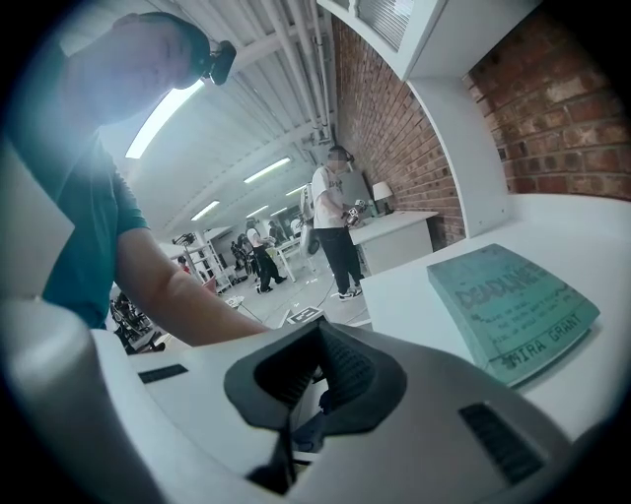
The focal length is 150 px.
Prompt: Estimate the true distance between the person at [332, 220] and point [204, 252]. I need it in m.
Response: 4.9 meters

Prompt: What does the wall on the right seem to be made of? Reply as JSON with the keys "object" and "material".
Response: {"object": "wall", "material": "brick"}

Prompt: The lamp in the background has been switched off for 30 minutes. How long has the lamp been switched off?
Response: 30 minutes

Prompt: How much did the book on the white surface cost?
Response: The photo doesn't show what the book cost, so I can't tell.

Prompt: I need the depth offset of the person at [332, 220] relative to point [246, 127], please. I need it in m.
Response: -0.5 meters

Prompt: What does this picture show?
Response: A fisheye view from a gripper shows a person in a teal shirt leaning in close, a green book on a white surface, and other people working in a large room behind.

